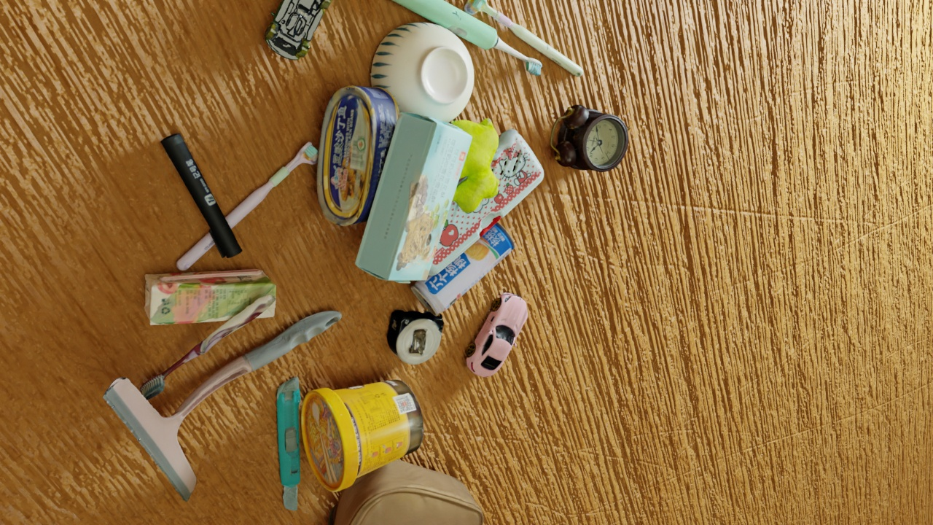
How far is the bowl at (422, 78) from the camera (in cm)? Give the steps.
Endpoints: (370, 71), (474, 71)
Physical span ≈ 11.4 cm
Span in the image = 474 − 370 = 104 px
Focal length ≈ 670 px
Distance = focal length × physical span / span in the image = 670 × 11.4 / 104 = 73.4 cm
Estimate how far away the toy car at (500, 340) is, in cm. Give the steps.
Endpoints: (521, 297), (474, 374)
Physical span ≈ 12.3 cm
Span in the image = √((521 − 474)² + (374 − 297)²) = 90 px
Distance = focal length × physical span / span in the image = 670 × 12.3 / 90 = 91.6 cm
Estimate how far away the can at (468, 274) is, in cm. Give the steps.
Endpoints: (420, 303), (510, 238)
Physical span ≈ 13.9 cm
Span in the image = √((510 − 420)² + (303 − 238)²) = 111 px
Distance = focal length × physical span / span in the image = 670 × 13.9 / 111 = 83.9 cm
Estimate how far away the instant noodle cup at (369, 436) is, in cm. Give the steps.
Endpoints: (300, 435), (423, 435)
Physical span ≈ 14.7 cm
Span in the image = 423 − 300 = 123 px
Distance = focal length × physical span / span in the image = 670 × 14.7 / 123 = 80.1 cm
